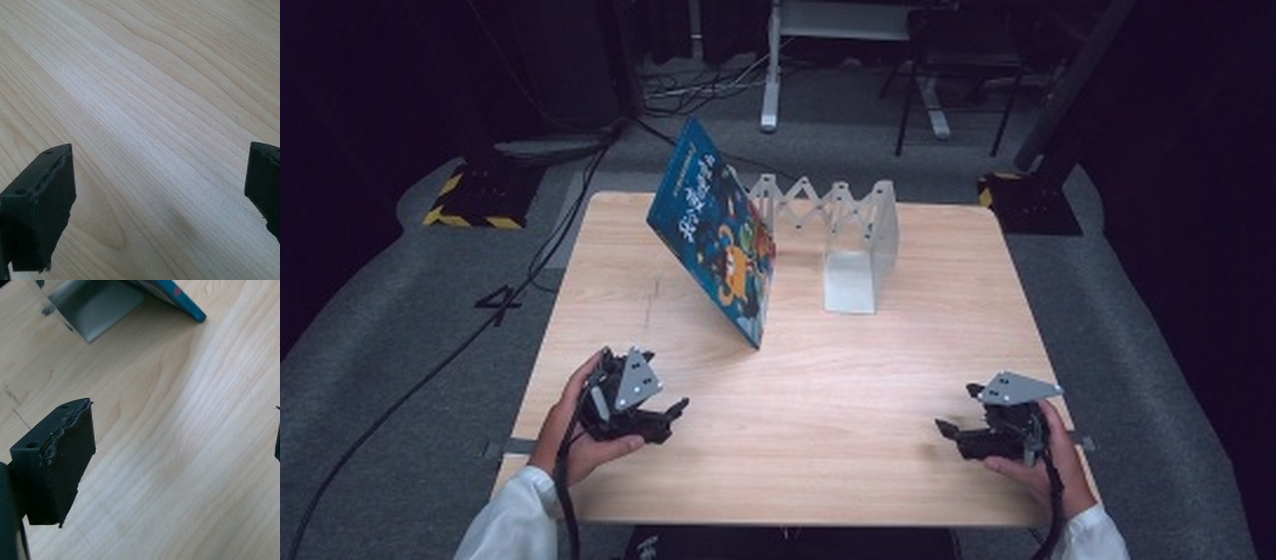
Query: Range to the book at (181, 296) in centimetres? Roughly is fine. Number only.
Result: 20
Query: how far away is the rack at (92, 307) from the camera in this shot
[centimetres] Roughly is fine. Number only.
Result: 30
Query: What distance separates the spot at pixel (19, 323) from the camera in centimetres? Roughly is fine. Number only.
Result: 34
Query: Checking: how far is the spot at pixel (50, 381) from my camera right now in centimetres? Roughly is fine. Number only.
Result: 27
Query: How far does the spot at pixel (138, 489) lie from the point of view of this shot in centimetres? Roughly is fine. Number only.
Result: 18
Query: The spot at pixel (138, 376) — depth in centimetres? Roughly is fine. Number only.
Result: 23
